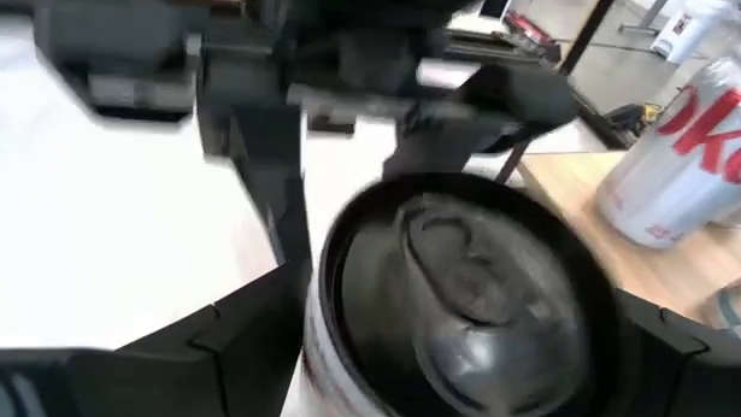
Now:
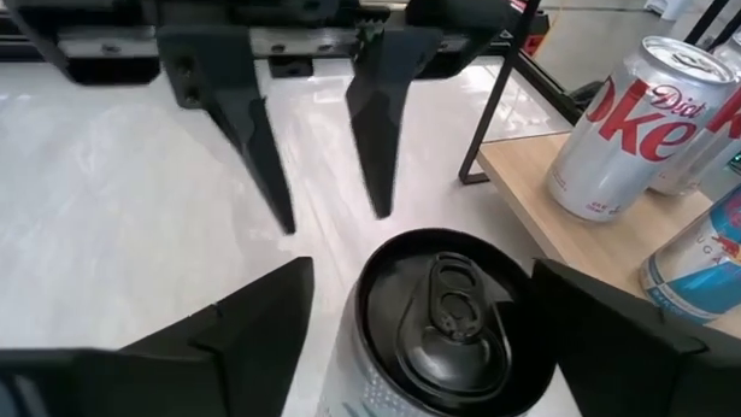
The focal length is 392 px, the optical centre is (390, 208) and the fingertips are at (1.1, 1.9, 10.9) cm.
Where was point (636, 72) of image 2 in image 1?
[728, 82]
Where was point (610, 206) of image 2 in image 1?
[672, 232]
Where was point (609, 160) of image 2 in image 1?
[679, 180]
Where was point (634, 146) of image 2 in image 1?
[715, 165]
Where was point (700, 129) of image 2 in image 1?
out of view
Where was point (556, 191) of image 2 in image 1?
[608, 211]
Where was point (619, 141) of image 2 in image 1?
[697, 158]
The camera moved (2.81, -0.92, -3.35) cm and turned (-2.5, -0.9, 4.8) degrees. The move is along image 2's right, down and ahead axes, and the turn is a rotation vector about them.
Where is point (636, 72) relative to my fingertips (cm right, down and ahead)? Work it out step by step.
Match in image 1: (728, 82)
Lens distortion: small
Corrected for the turn = (728, 82) rotated by (2.5, 0.9, -4.8) degrees = (732, 32)
Disparity in x = 732 - 636 = 96 px
Pixels from centre = 732 - 390 = 342 px
Depth = (focal length × move right - pixels from centre × move ahead) / disparity = (392 × 2.81 - 342 × (-3.35)) / 96 = (1101.52 - (-1145.7)) / 96 = 2247.22 / 96 = 23.4 cm
Right of the camera ≈ 14.9 cm
Down from the camera ≈ -8.2 cm
From the fingertips = (right, down, depth) - fingertips = (14.9, -8.2, 23.4) - (1.1, 1.9, 10.9) = (13.8, -10.1, 12.5) cm
Would the fingertips close on that exact spot? no
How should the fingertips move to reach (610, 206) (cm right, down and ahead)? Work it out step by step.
Match in image 1: (672, 232)
Lens distortion: small
Corrected for the turn = (672, 232) rotated by (2.5, 0.9, -4.8) degrees = (682, 191)
Disparity in x = 682 - 610 = 72 px
Pixels from centre = 682 - 390 = 292 px
Depth = (focal length × move right - pixels from centre × move ahead) / disparity = (392 × 2.81 - 292 × (-3.35)) / 72 = (1101.52 - (-978.2)) / 72 = 2079.72 / 72 = 28.9 cm
Right of the camera ≈ 16.4 cm
Down from the camera ≈ -0.1 cm
From the fingertips = (right, down, depth) - fingertips = (16.4, -0.1, 28.9) - (1.1, 1.9, 10.9) = (15.3, -2.0, 18.0) cm
Would the fingertips close on that exact spot? no
